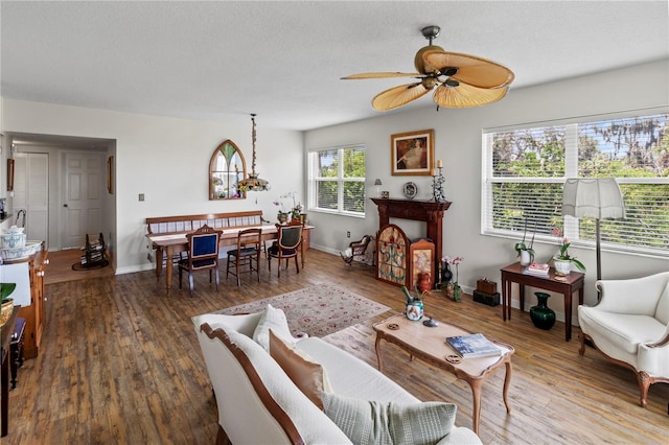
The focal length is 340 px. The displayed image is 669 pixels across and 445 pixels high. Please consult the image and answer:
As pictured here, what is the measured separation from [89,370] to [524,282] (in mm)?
3986

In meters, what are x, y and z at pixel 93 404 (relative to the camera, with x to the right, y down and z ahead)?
(-1.60, 1.21, 2.26)

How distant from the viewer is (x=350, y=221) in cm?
648

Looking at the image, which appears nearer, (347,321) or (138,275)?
(347,321)

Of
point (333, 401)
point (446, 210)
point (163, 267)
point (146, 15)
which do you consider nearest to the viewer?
point (333, 401)

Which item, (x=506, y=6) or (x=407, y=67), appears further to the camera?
(x=407, y=67)

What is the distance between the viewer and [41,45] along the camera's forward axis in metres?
2.69

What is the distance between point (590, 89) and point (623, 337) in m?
2.39

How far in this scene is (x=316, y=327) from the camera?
3.52 m

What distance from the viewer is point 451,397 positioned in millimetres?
2363

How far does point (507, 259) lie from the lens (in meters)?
4.11

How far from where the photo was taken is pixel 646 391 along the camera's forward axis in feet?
7.36

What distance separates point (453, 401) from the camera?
7.63 feet

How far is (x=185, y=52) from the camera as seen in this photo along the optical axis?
285cm

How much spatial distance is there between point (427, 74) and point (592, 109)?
2345 mm

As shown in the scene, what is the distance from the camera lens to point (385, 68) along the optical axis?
3.26 metres

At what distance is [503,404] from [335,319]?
72.8 inches

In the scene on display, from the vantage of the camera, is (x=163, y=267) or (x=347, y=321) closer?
(x=347, y=321)

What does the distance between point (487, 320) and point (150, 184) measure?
5351mm

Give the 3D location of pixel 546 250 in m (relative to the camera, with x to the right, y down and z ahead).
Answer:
(2.34, 0.31, 3.75)

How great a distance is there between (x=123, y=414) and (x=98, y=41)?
8.86 feet

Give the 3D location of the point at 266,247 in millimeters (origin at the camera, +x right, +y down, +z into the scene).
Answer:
(-1304, 468, 6473)

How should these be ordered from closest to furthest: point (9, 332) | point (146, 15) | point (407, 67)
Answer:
point (9, 332), point (146, 15), point (407, 67)
